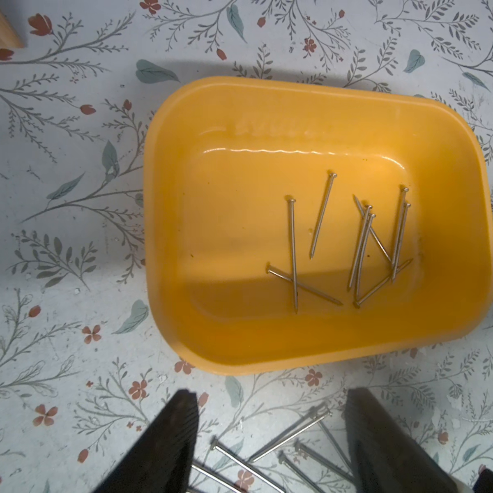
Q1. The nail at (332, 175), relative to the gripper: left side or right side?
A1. right

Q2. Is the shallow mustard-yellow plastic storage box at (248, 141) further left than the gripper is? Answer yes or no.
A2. yes

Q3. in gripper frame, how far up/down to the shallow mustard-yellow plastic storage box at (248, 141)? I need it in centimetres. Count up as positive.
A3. 5.8

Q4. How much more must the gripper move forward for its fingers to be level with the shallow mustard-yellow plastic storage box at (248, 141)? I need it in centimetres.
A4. 17.4

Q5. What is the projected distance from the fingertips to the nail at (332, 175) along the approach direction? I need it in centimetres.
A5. 18.2

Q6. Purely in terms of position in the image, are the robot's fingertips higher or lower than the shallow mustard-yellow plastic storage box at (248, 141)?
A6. lower

